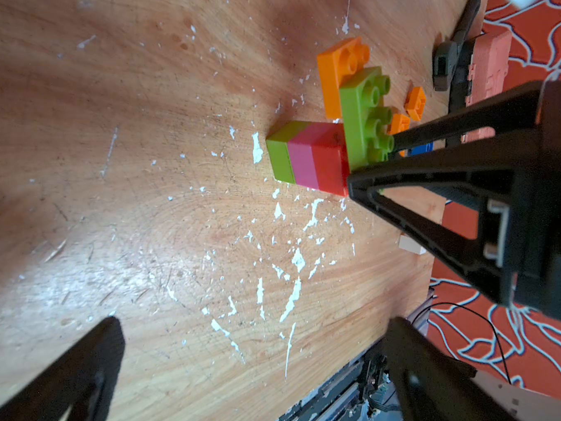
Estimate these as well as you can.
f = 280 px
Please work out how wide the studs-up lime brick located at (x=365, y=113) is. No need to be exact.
approximately 0.03 meters
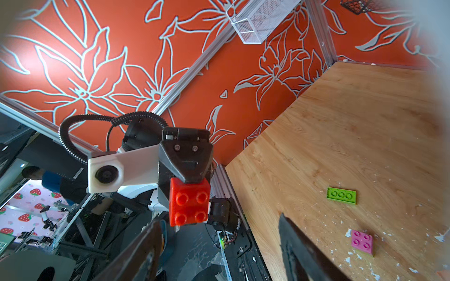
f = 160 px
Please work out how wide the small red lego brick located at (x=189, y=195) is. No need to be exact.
approximately 0.03 meters
